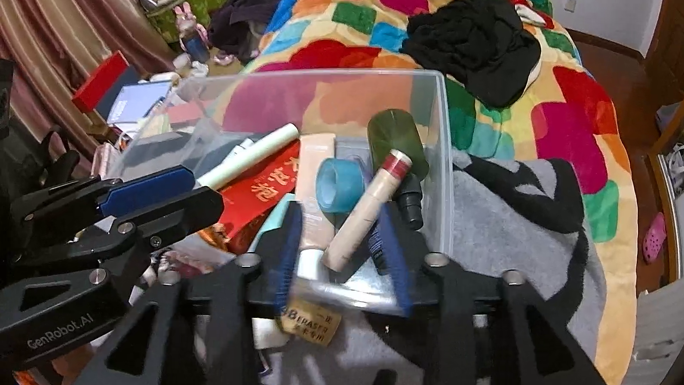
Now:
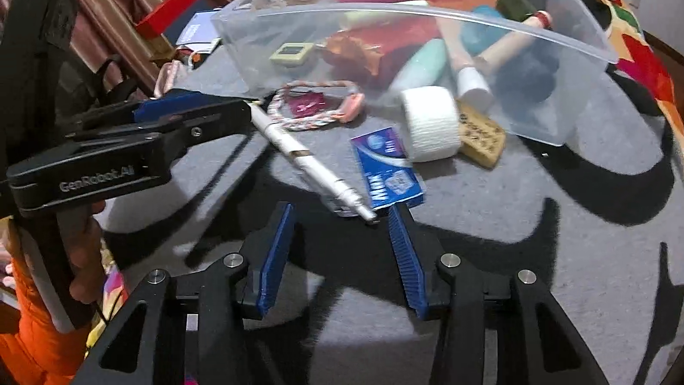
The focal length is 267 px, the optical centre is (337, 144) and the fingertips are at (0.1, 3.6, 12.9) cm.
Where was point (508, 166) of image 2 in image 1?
[343, 344]
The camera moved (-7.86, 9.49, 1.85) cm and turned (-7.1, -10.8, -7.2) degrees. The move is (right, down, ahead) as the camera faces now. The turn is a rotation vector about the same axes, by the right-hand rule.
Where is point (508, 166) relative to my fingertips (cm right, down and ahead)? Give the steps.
Same point in image 1: (343, 344)
Lens distortion: too large to triangulate
Depth ≈ 12.5 cm
Right of the camera ≈ 9.5 cm
Down from the camera ≈ 1.2 cm
Offset = (right, down, depth) − fingertips = (9.5, 1.2, 12.5) − (0.1, 3.6, 12.9) = (9.4, -2.4, -0.4) cm
Between the fingers? no
